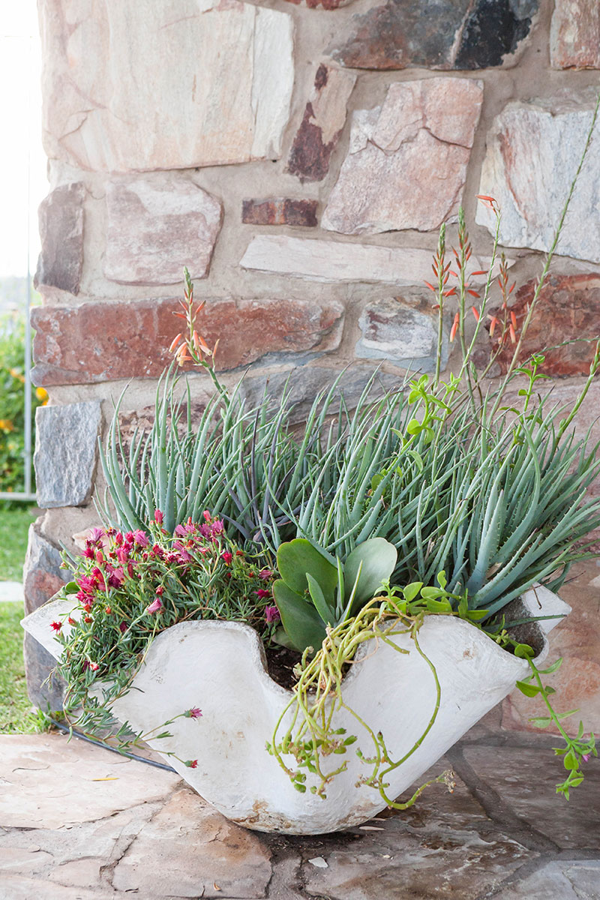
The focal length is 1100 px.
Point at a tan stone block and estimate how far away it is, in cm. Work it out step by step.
Position in the image: (406, 158)
Endpoints: (349, 232), (468, 81)
Apparent span = sqrt((468 - 349)**2 + (232 - 81)**2) = 192 px
Physical span ~ 28.2 cm
Depth = focal length * physical span / apparent span = 1100 * 28.2 / 192 = 161.6 cm
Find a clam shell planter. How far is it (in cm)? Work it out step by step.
Position in the image: (261, 703)
Endpoints: (117, 717), (544, 654)
Apparent span = sqrt((544 - 117)**2 + (717 - 654)**2) = 432 px
Physical span ~ 49.5 cm
Depth = focal length * physical span / apparent span = 1100 * 49.5 / 432 = 126.0 cm
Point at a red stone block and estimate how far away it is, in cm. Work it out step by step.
Position in the image: (156, 329)
Endpoints: (34, 346), (339, 321)
Apparent span = sqrt((339 - 34)**2 + (346 - 321)**2) = 306 px
Physical span ~ 45.7 cm
Depth = focal length * physical span / apparent span = 1100 * 45.7 / 306 = 164.3 cm
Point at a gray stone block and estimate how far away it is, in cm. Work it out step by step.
Position in the image: (62, 238)
Endpoints: (58, 288), (66, 184)
Apparent span = sqrt((66 - 58)**2 + (288 - 184)**2) = 104 px
Physical span ~ 15.7 cm
Depth = focal length * physical span / apparent span = 1100 * 15.7 / 104 = 166.1 cm
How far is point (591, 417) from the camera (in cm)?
161.5
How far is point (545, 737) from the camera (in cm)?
162.9
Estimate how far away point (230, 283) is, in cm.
164.2
